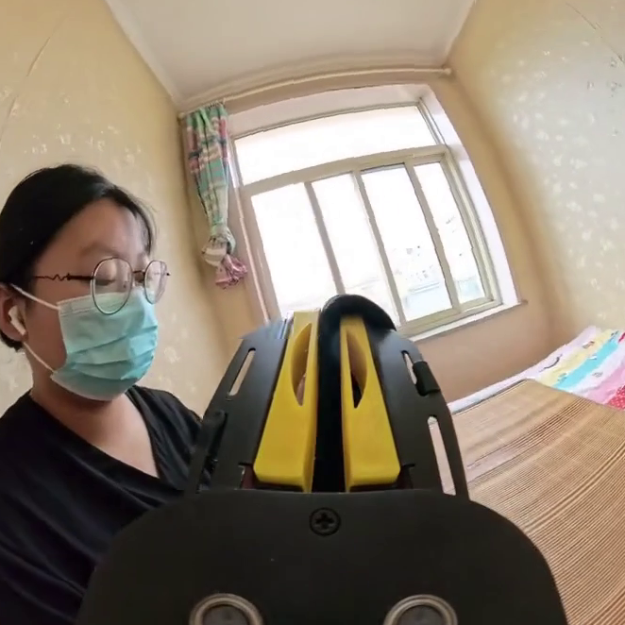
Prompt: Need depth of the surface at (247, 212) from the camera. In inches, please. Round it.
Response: 70 in

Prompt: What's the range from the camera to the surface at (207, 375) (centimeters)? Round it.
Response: 133 cm

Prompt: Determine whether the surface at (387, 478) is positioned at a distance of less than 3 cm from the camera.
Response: Nope

